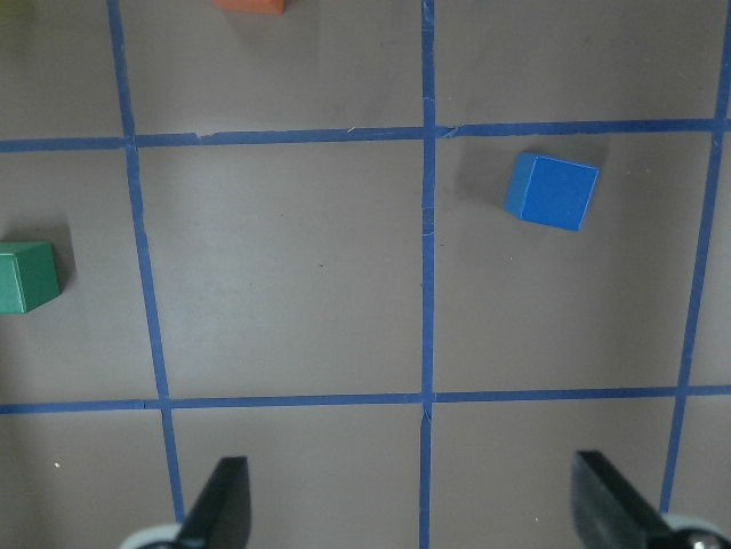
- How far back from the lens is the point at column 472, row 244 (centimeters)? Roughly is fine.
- The point at column 472, row 244 lies at roughly 46 centimeters from the camera.
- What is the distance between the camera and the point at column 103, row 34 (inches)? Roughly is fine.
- In this image, the depth of the point at column 103, row 34 is roughly 16 inches.
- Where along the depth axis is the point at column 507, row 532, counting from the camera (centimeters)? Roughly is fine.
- In camera coordinates, the point at column 507, row 532 has a depth of 54 centimeters.
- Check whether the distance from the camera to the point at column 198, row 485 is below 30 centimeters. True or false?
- false
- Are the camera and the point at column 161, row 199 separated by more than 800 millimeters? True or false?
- false
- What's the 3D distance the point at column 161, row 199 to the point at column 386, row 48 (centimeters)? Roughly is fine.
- The vector from the point at column 161, row 199 to the point at column 386, row 48 has a length of 22 centimeters.
